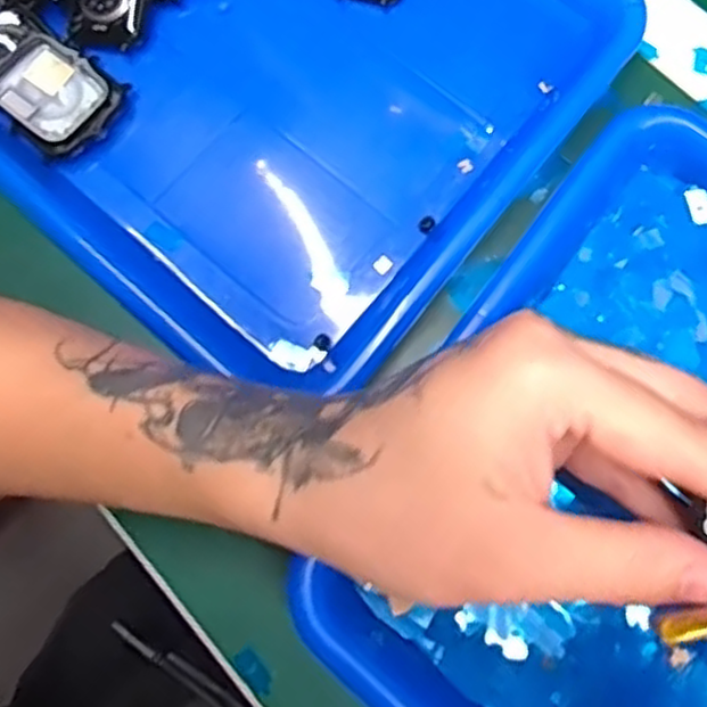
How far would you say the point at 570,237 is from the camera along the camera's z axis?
0.314 metres

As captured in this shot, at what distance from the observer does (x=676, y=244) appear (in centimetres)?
32.1

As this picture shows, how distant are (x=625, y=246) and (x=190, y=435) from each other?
0.633 feet

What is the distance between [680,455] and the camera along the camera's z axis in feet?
0.640

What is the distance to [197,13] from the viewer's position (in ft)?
1.161

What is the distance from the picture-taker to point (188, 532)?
32.2 centimetres

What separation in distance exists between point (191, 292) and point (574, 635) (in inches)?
7.81

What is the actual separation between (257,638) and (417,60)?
245 millimetres

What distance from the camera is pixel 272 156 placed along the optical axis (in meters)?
0.343

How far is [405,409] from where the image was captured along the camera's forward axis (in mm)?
215

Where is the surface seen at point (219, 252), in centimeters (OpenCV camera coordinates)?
(-5.6, -4.6, 34.0)

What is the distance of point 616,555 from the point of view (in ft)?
0.688

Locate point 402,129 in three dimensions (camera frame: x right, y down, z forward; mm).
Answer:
(23, -102, 340)

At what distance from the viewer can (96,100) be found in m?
0.345

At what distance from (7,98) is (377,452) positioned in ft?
0.795

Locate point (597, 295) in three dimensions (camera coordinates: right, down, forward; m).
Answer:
(0.103, -0.026, 0.322)
